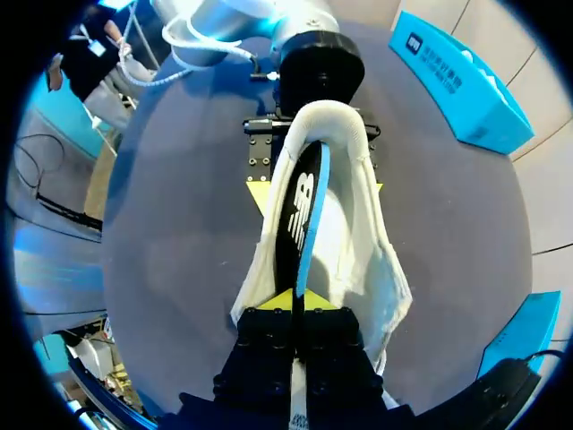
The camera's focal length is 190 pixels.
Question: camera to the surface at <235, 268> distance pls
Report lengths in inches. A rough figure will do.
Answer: 7 inches.

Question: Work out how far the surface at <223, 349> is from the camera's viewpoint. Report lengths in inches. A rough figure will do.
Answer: 6 inches.

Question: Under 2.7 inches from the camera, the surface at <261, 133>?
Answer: No.

